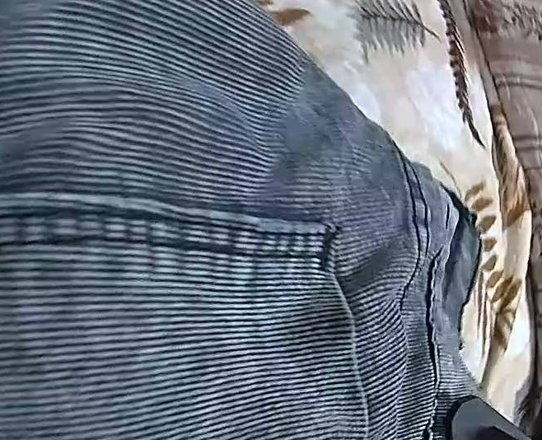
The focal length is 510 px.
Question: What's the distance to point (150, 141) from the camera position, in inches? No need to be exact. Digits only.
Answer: 3

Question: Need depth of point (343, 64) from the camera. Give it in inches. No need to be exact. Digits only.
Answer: 10

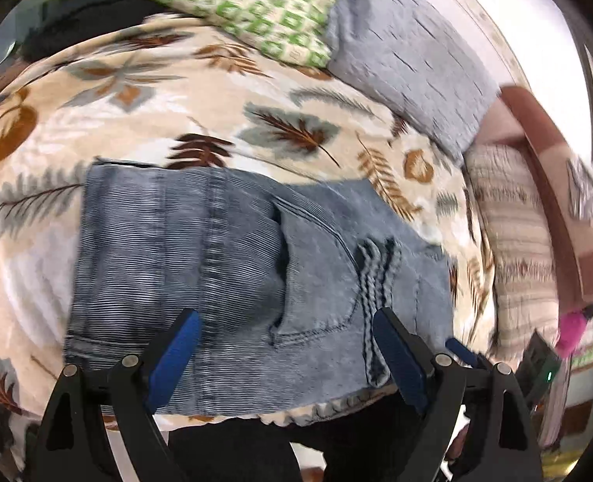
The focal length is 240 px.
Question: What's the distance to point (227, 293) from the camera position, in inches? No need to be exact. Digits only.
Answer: 5

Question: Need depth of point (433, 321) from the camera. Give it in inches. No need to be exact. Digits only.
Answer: 11

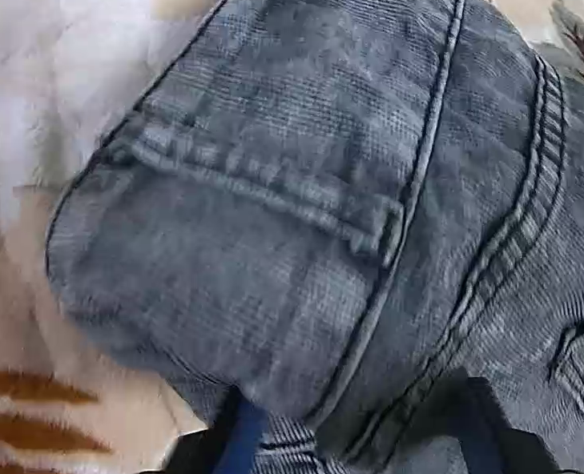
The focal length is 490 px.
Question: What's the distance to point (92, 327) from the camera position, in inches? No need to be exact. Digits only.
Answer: 5

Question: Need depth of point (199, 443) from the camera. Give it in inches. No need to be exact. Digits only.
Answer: 3

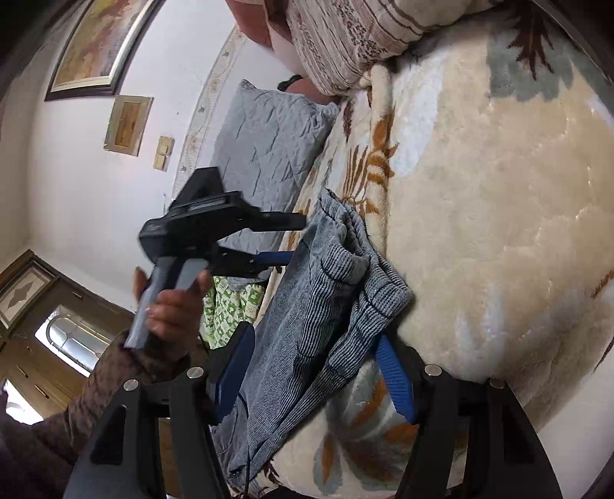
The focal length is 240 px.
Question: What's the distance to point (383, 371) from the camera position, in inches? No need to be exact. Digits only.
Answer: 4

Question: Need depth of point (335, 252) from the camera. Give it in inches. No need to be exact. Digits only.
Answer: 5

